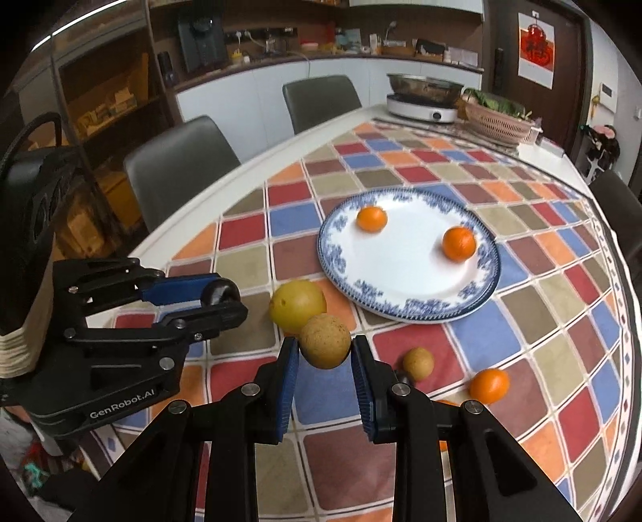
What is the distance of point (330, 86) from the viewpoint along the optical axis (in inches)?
30.29

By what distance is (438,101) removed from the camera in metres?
0.548

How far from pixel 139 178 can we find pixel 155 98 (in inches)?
15.56

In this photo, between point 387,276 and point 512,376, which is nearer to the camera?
point 512,376

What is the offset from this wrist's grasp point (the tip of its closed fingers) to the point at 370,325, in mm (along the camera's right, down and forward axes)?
(40, 8, 88)

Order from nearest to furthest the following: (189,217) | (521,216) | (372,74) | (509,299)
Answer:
1. (509,299)
2. (521,216)
3. (189,217)
4. (372,74)

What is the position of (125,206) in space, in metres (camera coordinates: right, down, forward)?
(-0.800, -0.283, 0.724)

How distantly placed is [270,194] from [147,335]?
335 mm

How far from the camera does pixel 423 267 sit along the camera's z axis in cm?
25.0

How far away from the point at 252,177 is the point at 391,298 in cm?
36.0

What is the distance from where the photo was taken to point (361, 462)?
0.469 feet

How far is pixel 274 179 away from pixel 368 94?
1.663 m

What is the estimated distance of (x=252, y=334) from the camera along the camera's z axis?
0.730ft

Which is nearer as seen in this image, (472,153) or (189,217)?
(189,217)

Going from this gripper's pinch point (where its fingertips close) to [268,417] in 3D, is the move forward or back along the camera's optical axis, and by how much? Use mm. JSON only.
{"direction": "back", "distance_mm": 61}

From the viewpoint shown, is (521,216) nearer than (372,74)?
Yes

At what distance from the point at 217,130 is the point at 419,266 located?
32.13 inches

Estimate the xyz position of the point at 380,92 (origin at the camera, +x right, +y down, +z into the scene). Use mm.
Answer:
(433, -1433, 1497)

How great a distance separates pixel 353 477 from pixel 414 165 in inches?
18.64

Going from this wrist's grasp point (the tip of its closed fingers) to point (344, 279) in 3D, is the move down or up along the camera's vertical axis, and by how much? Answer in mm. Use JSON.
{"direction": "up", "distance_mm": 34}

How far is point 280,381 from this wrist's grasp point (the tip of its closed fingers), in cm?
4.9

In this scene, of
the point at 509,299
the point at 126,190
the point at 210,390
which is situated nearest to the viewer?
the point at 210,390

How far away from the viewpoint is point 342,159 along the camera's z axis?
0.445 m

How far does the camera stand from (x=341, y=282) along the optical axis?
23.6 cm

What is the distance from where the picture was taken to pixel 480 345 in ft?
0.620

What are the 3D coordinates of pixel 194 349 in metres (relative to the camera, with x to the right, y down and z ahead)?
(-0.130, 0.072, 0.214)

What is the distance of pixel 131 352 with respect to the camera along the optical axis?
0.076 meters
